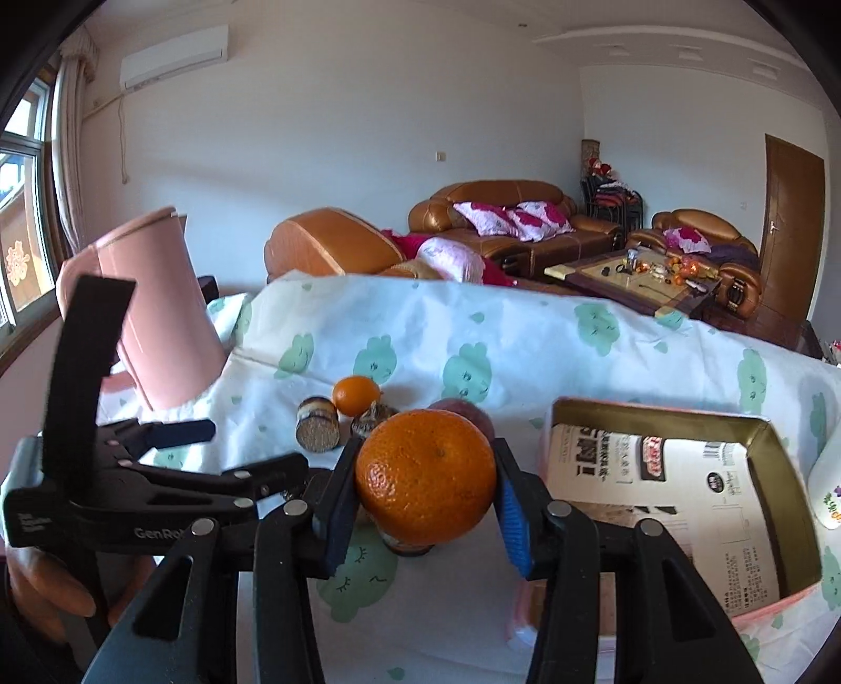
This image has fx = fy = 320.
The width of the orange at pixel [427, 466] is 4.4 centimeters.
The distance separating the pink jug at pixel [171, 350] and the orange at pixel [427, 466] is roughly 34.3 centimeters.
